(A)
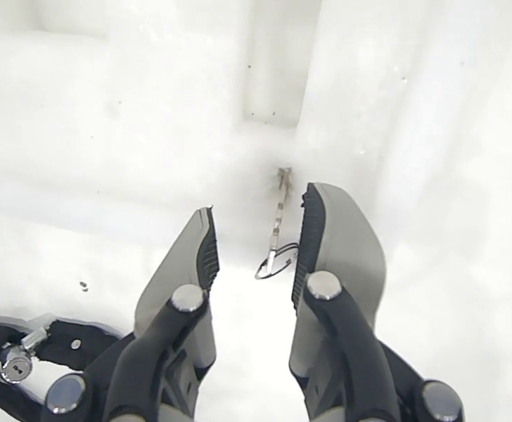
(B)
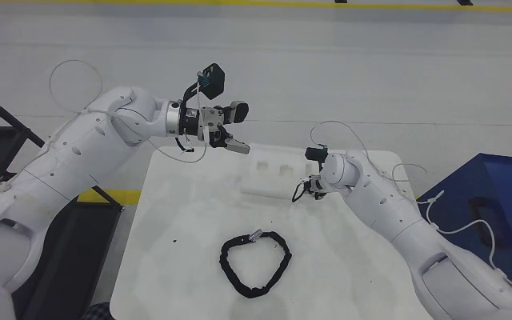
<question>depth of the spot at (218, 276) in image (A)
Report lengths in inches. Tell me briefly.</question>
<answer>Around 8.1 inches.</answer>
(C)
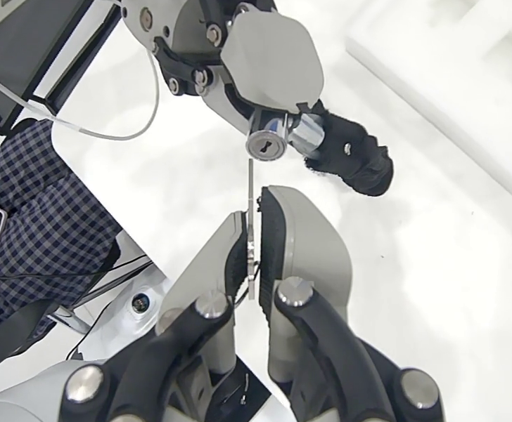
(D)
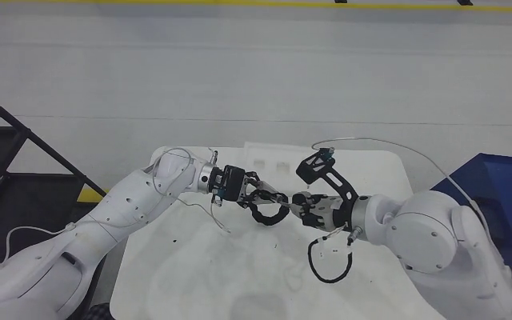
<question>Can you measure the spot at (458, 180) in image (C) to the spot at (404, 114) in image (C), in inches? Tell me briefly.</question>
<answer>About 4.0 inches apart.</answer>
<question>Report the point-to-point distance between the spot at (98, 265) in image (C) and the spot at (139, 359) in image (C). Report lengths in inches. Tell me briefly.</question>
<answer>Around 28.3 inches, point to point.</answer>
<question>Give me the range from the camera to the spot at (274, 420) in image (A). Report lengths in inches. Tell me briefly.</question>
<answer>It's roughly 10.9 inches from the lens.</answer>
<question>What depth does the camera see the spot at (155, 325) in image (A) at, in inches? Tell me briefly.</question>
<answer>Roughly 3.1 inches.</answer>
